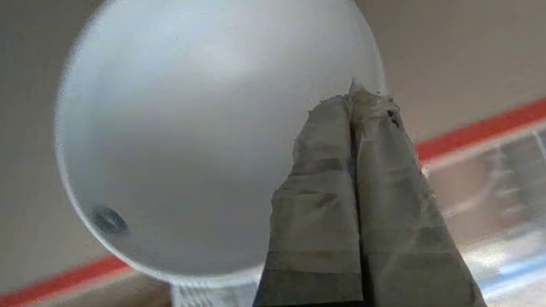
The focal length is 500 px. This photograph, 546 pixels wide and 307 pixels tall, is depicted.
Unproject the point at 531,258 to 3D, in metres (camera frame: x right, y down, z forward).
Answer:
(0.193, 0.079, 0.358)

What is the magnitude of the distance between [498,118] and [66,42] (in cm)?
22.8

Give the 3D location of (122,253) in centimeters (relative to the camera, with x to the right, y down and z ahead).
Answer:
(-5.0, 3.3, 17.2)

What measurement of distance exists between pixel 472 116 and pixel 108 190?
152mm

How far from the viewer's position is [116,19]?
203 mm

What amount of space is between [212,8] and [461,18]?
0.111 metres

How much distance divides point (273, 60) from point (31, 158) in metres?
0.148

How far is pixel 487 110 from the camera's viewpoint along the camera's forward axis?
0.208 meters

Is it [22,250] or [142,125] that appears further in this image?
[22,250]

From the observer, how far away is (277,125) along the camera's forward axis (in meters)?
0.212

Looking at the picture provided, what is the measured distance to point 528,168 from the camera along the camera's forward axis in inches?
15.69

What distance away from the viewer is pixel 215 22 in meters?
0.211

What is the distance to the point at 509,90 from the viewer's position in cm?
20.6

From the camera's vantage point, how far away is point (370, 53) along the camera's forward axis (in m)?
0.179

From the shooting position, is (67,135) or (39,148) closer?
(67,135)

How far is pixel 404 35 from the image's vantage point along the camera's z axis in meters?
0.225

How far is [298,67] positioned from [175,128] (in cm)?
5.9

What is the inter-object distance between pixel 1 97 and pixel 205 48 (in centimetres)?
14.2

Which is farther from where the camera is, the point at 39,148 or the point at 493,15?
the point at 39,148

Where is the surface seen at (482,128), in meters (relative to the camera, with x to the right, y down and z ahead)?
(0.088, -0.010, 0.203)

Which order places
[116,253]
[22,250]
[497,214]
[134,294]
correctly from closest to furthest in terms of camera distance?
[116,253]
[22,250]
[497,214]
[134,294]

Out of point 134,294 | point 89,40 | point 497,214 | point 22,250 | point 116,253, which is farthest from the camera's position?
point 134,294

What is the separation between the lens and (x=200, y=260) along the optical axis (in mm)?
178
